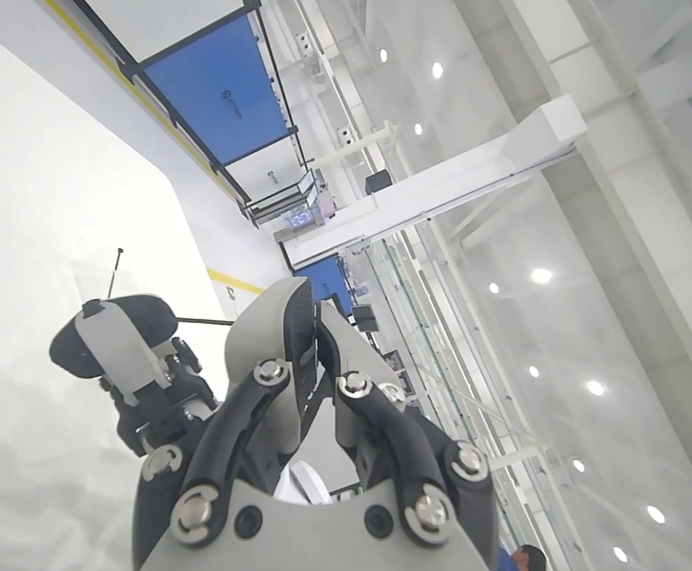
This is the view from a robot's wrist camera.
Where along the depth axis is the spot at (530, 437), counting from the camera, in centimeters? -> 468.6 cm
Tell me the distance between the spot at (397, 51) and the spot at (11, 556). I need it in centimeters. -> 598.3 cm
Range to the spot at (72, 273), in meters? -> 0.305 m
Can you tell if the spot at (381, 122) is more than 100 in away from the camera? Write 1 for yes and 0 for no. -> 1
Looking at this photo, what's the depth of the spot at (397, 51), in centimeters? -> 482.8 cm
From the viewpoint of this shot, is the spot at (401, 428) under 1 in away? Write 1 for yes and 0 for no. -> 0
